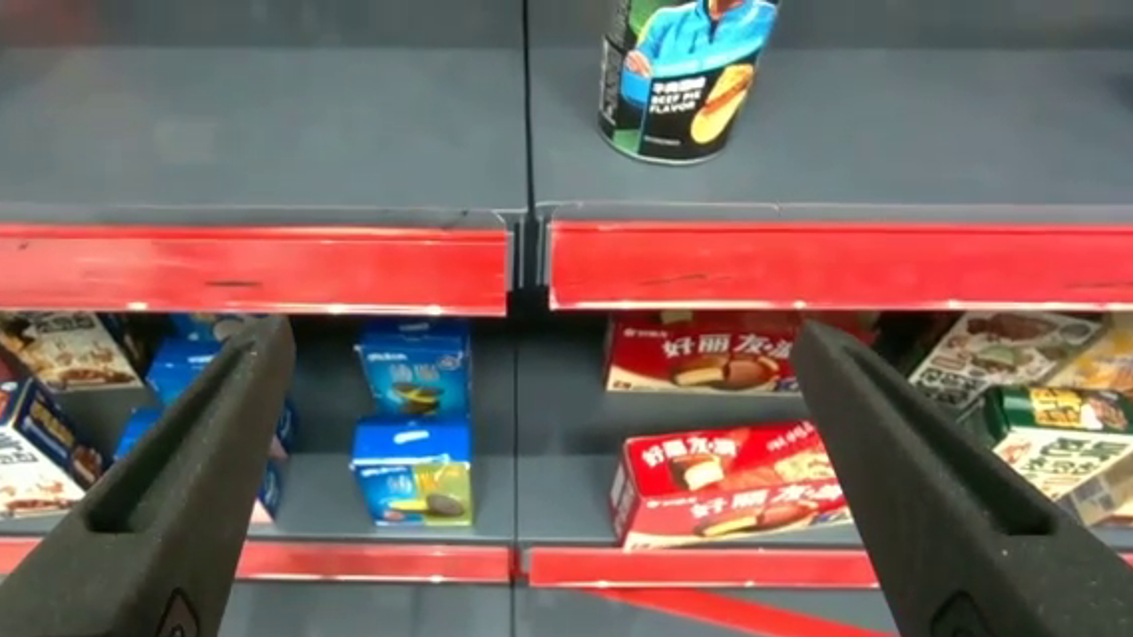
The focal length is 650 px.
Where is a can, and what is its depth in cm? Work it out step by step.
Pixel: (683, 48)
Endpoints: (602, 81), (751, 81)
Size in pixels = 751 - 602 = 149 px
True size ≈ 6.6 cm
Depth = focal length · true size / size in pixels = 650 · 6.6 / 149 = 28.8 cm
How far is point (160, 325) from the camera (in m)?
0.753
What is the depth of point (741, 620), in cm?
98.5
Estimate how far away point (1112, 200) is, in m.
0.289
